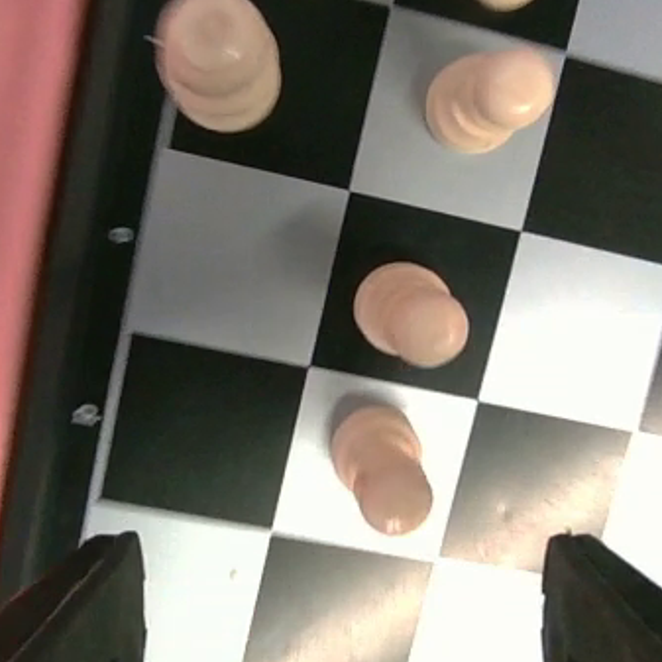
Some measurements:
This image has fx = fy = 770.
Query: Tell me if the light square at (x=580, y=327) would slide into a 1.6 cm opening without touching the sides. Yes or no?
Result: no
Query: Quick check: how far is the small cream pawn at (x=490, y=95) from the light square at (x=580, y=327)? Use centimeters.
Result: 5.2 cm
